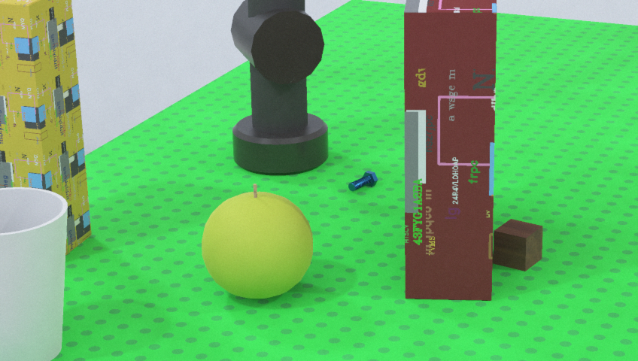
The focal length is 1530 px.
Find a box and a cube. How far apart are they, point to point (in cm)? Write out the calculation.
Box: at (449, 148), depth ≈ 107.8 cm
Cube: at (517, 244), depth ≈ 116.1 cm
Offset in the image plane ≈ 9.3 cm
Depth offset = 116.1 - 107.8 = 8.3 cm
Total distance = sqrt(offset in the image plane^2 + depth offset^2) = sqrt(9.3^2 + 8.3^2) = 12.5 cm
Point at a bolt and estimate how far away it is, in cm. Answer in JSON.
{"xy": [364, 181], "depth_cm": 132.8}
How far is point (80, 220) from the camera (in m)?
1.229
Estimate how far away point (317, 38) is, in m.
1.336
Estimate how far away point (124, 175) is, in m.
1.378
